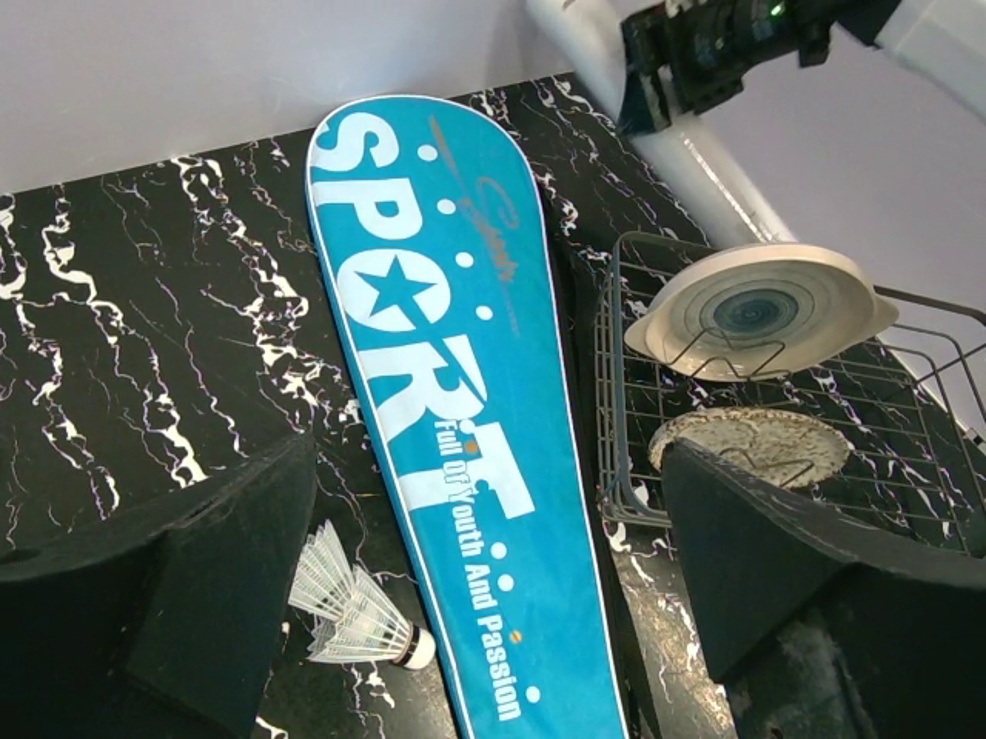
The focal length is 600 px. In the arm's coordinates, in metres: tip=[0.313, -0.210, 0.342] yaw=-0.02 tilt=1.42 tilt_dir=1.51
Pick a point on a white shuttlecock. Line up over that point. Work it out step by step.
White shuttlecock: at (372, 631)
Where the gripper would land: (383, 629)
Offset right in the picture ≈ -0.007 m
Offset up in the picture ≈ -0.001 m
Picture right, in the arm's axes = (cos(yaw), sin(yaw)) = (cos(-0.02), sin(-0.02)) = (1.000, -0.020)
Picture up, in the arm's axes = (-sin(yaw), cos(yaw)) = (0.020, 1.000)
Move = offset right × picture right + offset up × picture up = -0.007 × (1.000, -0.020) + (-0.001) × (0.020, 1.000) = (-0.007, -0.001) m
Goal = tip + move = (0.313, -0.210) + (-0.007, -0.001) = (0.306, -0.211) m
Length of the move = √((-0.007)² + (-0.001)²) = 0.007 m
Lined up before the move (within 0.02 m)? 0.007 < 0.02, so yes
